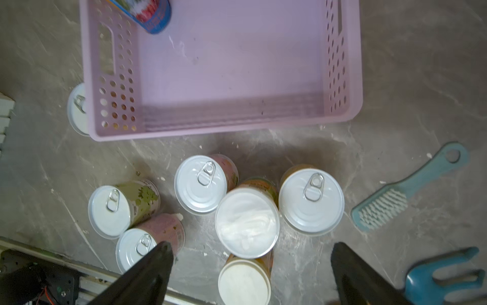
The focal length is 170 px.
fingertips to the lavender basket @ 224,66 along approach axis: 0.251 meters
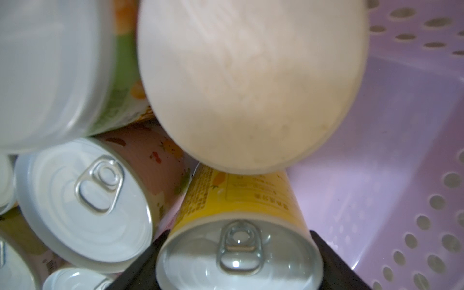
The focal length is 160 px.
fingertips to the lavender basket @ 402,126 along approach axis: 0.044 meters
